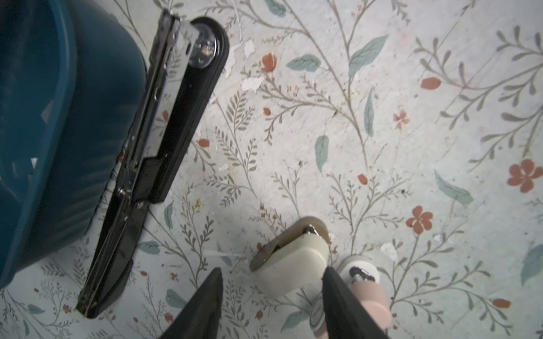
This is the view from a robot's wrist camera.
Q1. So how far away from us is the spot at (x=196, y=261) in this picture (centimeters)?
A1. 18.6 cm

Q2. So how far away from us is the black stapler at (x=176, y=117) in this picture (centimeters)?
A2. 15.1 cm

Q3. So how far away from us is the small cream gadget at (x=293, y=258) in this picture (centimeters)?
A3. 12.2 cm

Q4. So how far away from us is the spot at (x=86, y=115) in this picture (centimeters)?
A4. 12.5 cm

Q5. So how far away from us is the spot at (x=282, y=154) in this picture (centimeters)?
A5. 15.1 cm

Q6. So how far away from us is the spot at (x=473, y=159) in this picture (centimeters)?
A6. 12.5 cm

